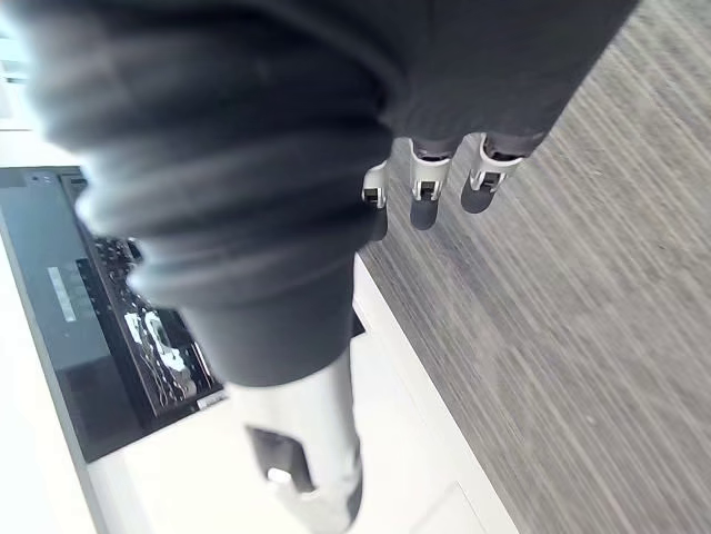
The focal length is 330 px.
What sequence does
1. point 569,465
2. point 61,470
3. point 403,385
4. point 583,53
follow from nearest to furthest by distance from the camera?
point 583,53
point 61,470
point 569,465
point 403,385

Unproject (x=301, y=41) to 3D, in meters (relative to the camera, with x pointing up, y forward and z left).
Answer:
(0.034, 0.048, 0.006)

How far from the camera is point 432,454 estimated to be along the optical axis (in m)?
0.87

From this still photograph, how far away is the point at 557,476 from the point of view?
76.6 cm

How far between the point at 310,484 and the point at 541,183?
2.153 feet

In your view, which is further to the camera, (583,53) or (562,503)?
(562,503)

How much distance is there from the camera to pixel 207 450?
0.61m

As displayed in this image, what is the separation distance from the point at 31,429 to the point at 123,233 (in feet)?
2.10

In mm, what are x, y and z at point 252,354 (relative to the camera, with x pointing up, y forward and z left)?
(-13, 60, 17)

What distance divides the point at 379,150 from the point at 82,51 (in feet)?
0.15

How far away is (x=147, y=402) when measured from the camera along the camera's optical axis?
23.52 inches

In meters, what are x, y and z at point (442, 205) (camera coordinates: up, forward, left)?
(0.164, 0.735, -0.210)

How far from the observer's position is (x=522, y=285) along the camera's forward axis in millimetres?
673

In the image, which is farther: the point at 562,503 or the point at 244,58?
the point at 562,503

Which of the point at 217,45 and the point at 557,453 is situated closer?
the point at 217,45

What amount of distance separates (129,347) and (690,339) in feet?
3.11

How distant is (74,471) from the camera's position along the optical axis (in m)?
0.49

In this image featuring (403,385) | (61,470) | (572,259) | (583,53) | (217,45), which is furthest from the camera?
(403,385)

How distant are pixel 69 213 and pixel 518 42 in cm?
86.6

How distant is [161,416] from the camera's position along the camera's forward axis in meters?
0.60

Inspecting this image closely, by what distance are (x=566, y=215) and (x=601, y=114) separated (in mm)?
157

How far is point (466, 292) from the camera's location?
0.77 metres

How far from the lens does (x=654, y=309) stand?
533 millimetres
